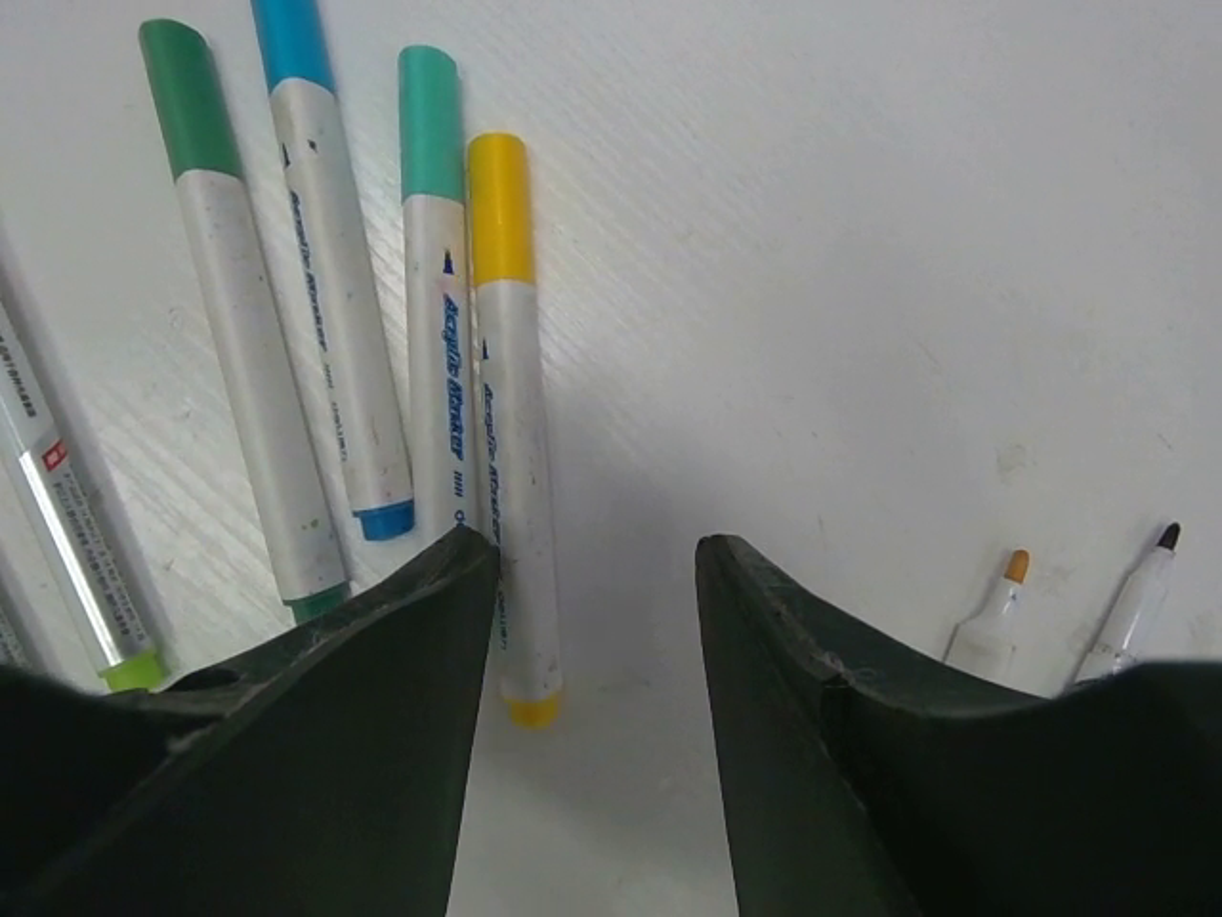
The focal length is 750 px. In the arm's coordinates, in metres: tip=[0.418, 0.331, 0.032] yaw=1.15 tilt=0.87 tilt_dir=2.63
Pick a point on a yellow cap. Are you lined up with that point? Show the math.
Yellow cap: at (503, 249)
Going straight down, the gripper lands at: (586, 537)
Offset right in the picture ~ -0.019 m
Offset up in the picture ~ 0.059 m
Picture right, in the arm's axes = (cos(yaw), sin(yaw)) = (cos(1.15), sin(1.15)) = (0.408, 0.913)
Picture up, in the arm's axes = (-sin(yaw), cos(yaw)) = (-0.913, 0.408)
Move = offset right * picture right + offset up * picture up = -0.019 * (0.408, 0.913) + 0.059 * (-0.913, 0.408) = (-0.062, 0.007) m
Target = tip + move = (0.418, 0.331) + (-0.062, 0.007) = (0.356, 0.338) m
Distance to move = sqrt((-0.062)**2 + 0.007**2) = 0.062 m
Lined up (within 0.02 m)? 0.062 >= 0.02, so no
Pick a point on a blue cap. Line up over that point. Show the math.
Blue cap: at (302, 42)
Going straight down, the gripper lands at: (586, 537)
Offset right in the picture ~ -0.059 m
Offset up in the picture ~ 0.100 m
Picture right, in the arm's axes = (cos(yaw), sin(yaw)) = (cos(1.15), sin(1.15)) = (0.408, 0.913)
Picture up, in the arm's axes = (-sin(yaw), cos(yaw)) = (-0.913, 0.408)
Move = offset right * picture right + offset up * picture up = -0.059 * (0.408, 0.913) + 0.100 * (-0.913, 0.408) = (-0.115, -0.013) m
Target = tip + move = (0.418, 0.331) + (-0.115, -0.013) = (0.303, 0.318) m
Distance to move = sqrt((-0.115)**2 + (-0.013)**2) = 0.116 m
Already lined up (within 0.02 m)? 0.116 >= 0.02, so no
